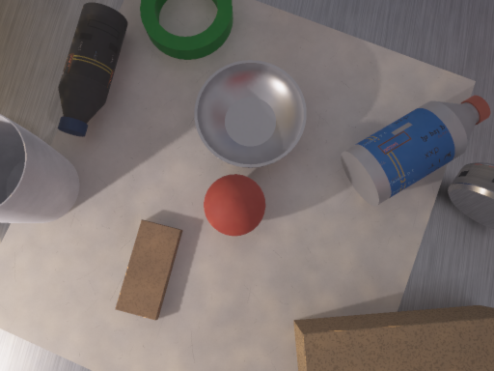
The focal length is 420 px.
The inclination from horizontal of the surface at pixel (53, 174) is 87°.
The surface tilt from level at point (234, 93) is 30°.
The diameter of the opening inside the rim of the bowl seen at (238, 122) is 11.9 cm.
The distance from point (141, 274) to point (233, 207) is 13.5 cm.
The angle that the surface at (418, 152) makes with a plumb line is 76°.
